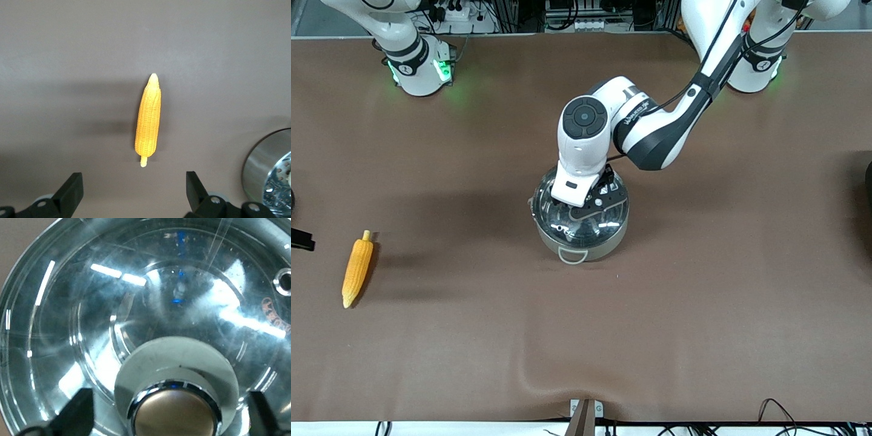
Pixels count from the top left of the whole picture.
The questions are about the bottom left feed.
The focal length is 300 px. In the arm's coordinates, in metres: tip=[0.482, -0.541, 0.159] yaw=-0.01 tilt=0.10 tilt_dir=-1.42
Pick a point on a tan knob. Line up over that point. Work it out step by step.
Tan knob: at (176, 420)
Going straight down, the gripper lands at: (171, 409)
Offset right in the picture ≈ 0.004 m
Offset up in the picture ≈ 0.012 m (as if seen from straight overhead; perspective puts the point's pixel below the landing spot)
Picture right, in the arm's axes = (cos(yaw), sin(yaw)) = (cos(-0.01), sin(-0.01)) = (1.000, -0.010)
Picture up, in the arm's axes = (-sin(yaw), cos(yaw)) = (0.010, 1.000)
Move = offset right * picture right + offset up * picture up = 0.004 * (1.000, -0.010) + 0.012 * (0.010, 1.000) = (0.004, 0.012) m
Target = tip + move = (0.482, -0.541) + (0.004, 0.012) = (0.486, -0.529) m
Length of the move = sqrt(0.004^2 + 0.012^2) = 0.013 m
Lined up before the move (within 0.02 m)? 0.013 < 0.02, so yes
